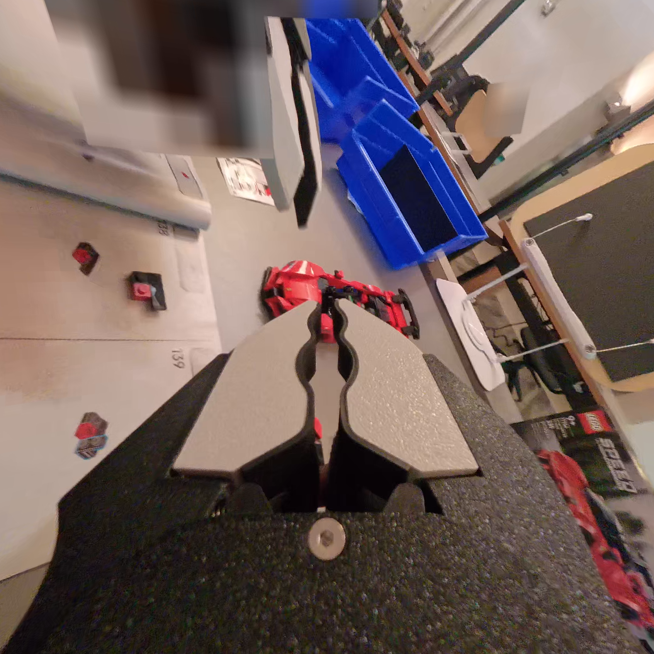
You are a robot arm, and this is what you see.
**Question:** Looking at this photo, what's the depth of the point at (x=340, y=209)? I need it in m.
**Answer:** 0.433 metres.

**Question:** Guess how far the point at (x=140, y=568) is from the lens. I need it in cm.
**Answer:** 4.7 centimetres.

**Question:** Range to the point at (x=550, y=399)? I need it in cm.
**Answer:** 392.2 centimetres.

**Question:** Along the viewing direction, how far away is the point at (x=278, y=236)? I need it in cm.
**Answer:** 30.9 centimetres.

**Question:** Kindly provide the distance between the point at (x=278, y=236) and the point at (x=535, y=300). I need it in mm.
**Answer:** 1786 millimetres.

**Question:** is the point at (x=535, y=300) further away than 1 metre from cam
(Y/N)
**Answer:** Y.

